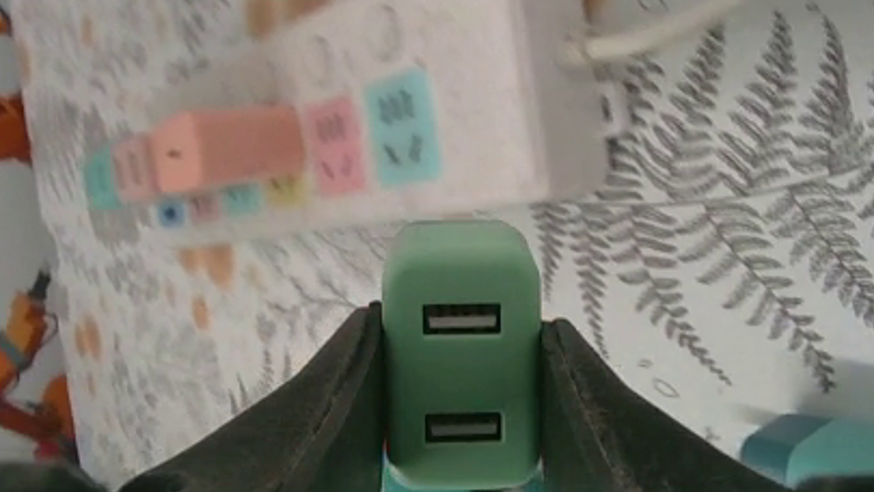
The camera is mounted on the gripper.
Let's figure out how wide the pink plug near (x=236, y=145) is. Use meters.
~0.026m
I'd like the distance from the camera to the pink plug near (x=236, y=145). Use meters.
~0.303m
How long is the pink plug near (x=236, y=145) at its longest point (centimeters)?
~5.7cm
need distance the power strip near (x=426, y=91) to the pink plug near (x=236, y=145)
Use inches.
~3.3in
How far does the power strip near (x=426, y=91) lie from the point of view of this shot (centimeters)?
~26.0cm
